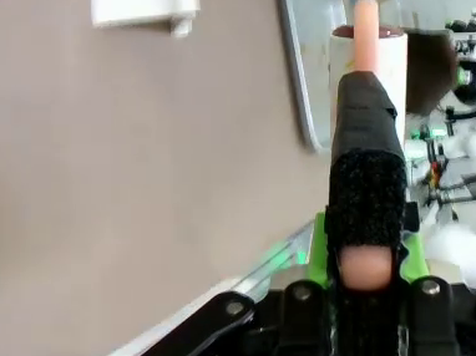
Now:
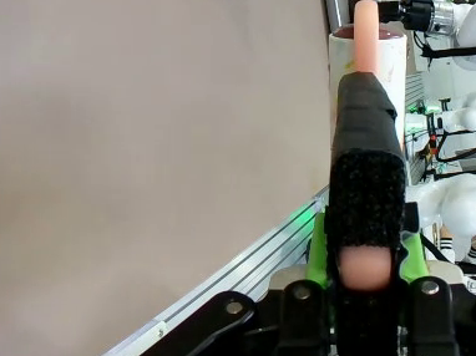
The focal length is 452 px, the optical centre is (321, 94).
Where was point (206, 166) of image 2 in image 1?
[122, 243]
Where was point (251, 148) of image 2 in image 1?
[181, 218]
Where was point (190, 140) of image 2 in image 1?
[101, 218]
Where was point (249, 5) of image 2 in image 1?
[180, 63]
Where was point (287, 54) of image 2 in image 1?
[231, 110]
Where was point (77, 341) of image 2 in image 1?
out of view
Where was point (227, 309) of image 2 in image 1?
on the gripper
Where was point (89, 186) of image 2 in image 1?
out of view
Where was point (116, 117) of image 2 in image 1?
[10, 203]
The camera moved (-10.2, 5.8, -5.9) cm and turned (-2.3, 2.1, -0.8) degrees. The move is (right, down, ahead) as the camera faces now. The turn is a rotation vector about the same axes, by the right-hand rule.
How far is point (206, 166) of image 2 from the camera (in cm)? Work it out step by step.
Same point in image 1: (122, 243)
Lens distortion: too large to triangulate
Estimated depth ≈ 48.9 cm
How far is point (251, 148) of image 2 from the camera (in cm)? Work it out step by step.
Same point in image 1: (181, 218)
Lens distortion: too large to triangulate
Estimated depth ≈ 58.2 cm
